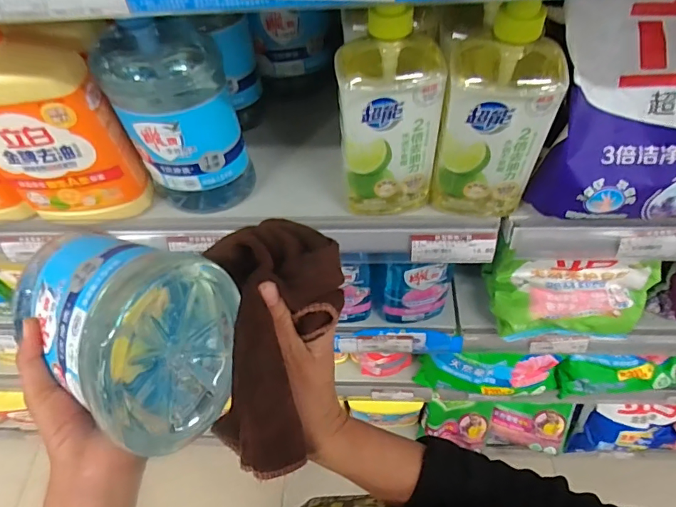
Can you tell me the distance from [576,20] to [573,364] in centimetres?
74.6

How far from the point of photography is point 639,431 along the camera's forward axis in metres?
1.125

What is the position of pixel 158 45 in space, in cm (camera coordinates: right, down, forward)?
(-16.2, -18.7, 41.1)

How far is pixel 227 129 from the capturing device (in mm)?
460

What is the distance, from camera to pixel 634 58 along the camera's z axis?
39.6 centimetres

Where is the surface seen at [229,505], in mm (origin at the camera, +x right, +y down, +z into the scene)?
(-293, 678, 1225)

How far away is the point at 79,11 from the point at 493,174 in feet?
1.172

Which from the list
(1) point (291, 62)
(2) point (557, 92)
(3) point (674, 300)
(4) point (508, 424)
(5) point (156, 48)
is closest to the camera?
(2) point (557, 92)

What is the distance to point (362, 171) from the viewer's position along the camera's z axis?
0.455 m

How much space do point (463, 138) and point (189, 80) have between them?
259 mm

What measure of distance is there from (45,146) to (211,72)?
17.4 cm

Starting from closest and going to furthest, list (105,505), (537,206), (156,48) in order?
1. (105,505)
2. (156,48)
3. (537,206)

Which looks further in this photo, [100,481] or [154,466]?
[154,466]

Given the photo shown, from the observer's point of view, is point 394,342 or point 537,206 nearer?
point 537,206

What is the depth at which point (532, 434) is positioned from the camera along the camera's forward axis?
3.805ft

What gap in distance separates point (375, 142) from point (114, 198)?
0.962 feet

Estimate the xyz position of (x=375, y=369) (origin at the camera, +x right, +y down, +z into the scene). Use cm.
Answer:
(7.8, 24.6, 96.5)

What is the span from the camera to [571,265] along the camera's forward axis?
0.633 m

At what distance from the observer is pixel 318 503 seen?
474mm

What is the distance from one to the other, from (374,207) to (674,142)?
10.96 inches

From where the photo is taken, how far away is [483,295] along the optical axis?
2.562ft

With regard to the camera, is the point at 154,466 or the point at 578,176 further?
the point at 154,466

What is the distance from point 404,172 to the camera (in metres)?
0.454
